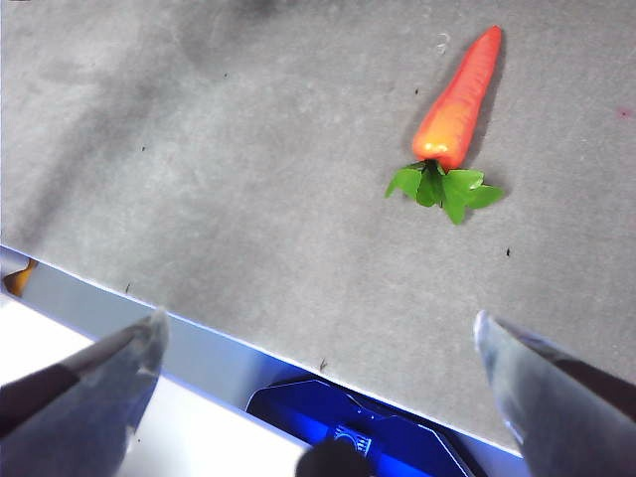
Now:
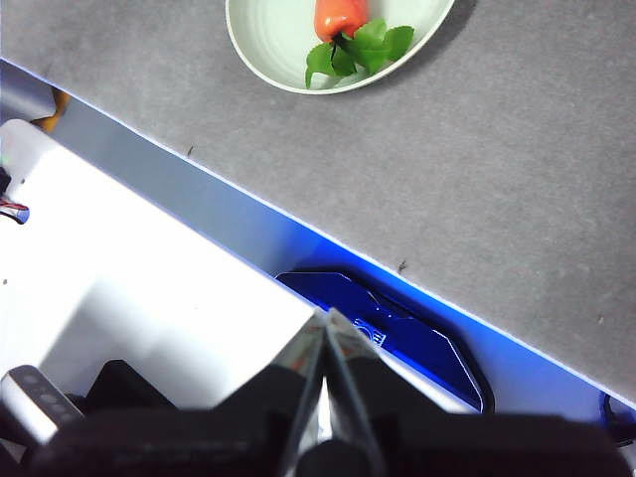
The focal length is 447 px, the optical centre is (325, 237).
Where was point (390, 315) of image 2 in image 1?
[372, 416]
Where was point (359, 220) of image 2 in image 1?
[280, 327]
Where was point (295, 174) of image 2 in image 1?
[221, 294]
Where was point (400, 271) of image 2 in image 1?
[322, 369]
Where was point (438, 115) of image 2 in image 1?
[335, 225]
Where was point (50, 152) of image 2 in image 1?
[3, 308]
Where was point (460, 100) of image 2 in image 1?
[350, 210]
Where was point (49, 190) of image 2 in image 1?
[1, 344]
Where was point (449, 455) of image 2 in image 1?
on the gripper
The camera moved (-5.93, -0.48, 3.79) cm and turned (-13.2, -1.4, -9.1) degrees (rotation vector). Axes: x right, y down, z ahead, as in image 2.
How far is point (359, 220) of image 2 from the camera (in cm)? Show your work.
Match in image 1: (280, 327)
Lens distortion: small
Without the rotation = (280, 327) rotated by (13.2, 1.4, 9.1) degrees = (286, 216)
Parallax in x = 286 − 359 = -73 px
Pixels from centre = 286 − 325 = -39 px
Depth = (focal length × move right − pixels from centre × move ahead) / parallax = (447 × (-5.93) − (-39) × 3.79) / (-73) = (-2650.71 − (-147.81)) / (-73) = -2502.9 / (-73) = 34.3 cm
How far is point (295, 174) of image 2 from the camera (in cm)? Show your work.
Match in image 1: (221, 294)
Lens distortion: small
Without the rotation = (221, 294) rotated by (13.2, 1.4, 9.1) degrees = (233, 175)
Parallax in x = 233 − 295 = -62 px
Pixels from centre = 233 − 325 = -92 px
Depth = (focal length × move right − pixels from centre × move ahead) / parallax = (447 × (-5.93) − (-92) × 3.79) / (-62) = (-2650.71 − (-348.68)) / (-62) = -2302.03 / (-62) = 37.1 cm
